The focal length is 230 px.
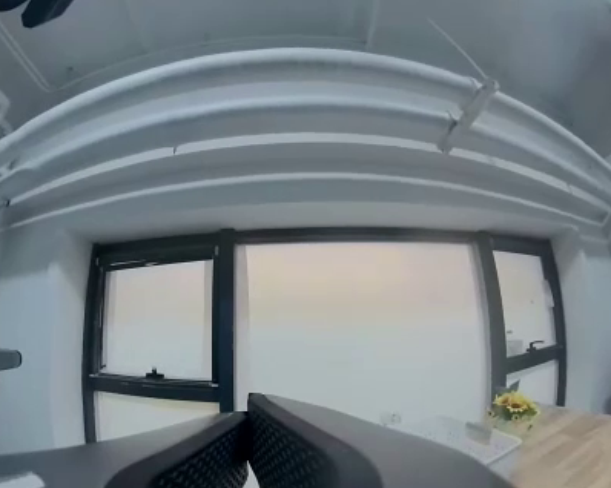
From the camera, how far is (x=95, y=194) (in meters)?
0.966

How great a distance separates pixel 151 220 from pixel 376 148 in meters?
1.153

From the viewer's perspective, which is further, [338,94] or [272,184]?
[272,184]

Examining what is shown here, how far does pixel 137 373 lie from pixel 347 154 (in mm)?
1638

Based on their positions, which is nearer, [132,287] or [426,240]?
[132,287]

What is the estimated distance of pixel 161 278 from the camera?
1153mm

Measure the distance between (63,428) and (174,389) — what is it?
0.725 m

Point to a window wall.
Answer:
[344,336]

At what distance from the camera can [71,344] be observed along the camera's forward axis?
0.791 m

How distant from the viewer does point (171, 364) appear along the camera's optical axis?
3.290 feet

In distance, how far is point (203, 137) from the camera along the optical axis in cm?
86.7

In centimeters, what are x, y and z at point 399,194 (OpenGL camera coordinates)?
(46.1, 24.8, -114.9)

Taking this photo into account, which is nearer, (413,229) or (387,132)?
(387,132)

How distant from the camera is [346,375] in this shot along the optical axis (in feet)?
3.715

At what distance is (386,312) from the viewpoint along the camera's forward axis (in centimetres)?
127.6

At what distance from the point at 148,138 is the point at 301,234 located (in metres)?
0.889

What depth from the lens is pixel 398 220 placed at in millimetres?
1306

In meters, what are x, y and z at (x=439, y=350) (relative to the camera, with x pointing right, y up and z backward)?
(0.830, -0.590, -1.242)
